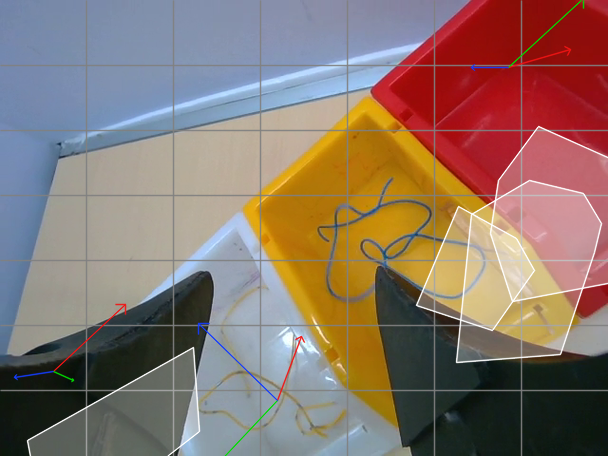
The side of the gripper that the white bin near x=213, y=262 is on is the left.
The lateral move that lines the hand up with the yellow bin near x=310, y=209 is 1 centimetre to the right.
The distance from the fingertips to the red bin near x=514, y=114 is 23 centimetres.
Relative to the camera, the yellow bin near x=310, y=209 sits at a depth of 30 centimetres.
